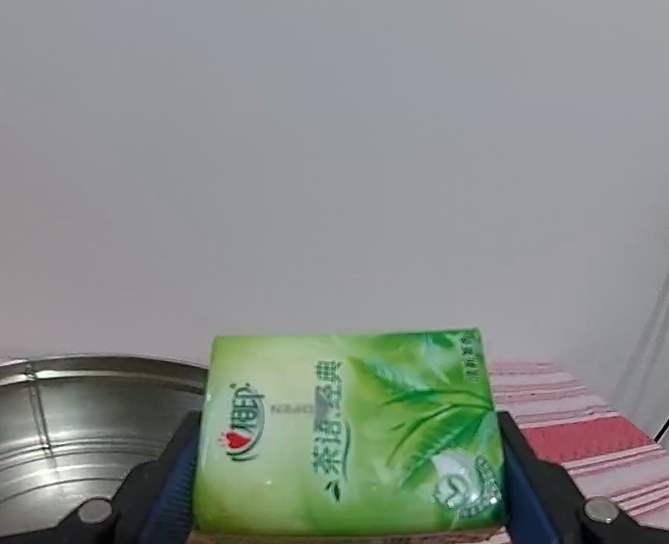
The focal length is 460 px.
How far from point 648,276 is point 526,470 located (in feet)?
1.680

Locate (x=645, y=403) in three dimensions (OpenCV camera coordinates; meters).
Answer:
(0.435, 0.179, 0.524)

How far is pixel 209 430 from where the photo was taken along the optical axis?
0.098 m

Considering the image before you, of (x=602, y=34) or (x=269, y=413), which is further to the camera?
(x=602, y=34)

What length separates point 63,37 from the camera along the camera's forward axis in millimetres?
301

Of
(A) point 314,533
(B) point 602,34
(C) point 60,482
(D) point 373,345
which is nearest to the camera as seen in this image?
(A) point 314,533

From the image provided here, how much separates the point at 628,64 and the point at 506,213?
0.759 ft

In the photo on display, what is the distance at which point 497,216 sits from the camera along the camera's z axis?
1.355ft

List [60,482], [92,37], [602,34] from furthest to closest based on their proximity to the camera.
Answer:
[602,34]
[92,37]
[60,482]

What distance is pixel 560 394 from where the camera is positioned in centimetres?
39.1

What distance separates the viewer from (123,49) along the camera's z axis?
31.6 centimetres

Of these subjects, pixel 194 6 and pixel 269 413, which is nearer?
pixel 269 413

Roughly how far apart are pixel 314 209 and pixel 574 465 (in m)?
0.286

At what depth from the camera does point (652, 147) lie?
42.2 centimetres

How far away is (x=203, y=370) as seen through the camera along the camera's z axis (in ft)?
0.839

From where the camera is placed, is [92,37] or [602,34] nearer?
[92,37]

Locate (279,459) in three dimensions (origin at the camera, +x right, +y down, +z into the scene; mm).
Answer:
(-12, 40, 93)

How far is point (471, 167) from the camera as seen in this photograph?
1.297ft

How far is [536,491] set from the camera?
0.077 m

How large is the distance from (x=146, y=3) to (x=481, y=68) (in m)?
0.291

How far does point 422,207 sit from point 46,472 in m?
0.352

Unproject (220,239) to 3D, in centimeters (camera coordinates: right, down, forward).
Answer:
(-9.4, -2.7, 37.6)

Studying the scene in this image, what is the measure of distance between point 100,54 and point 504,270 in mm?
412
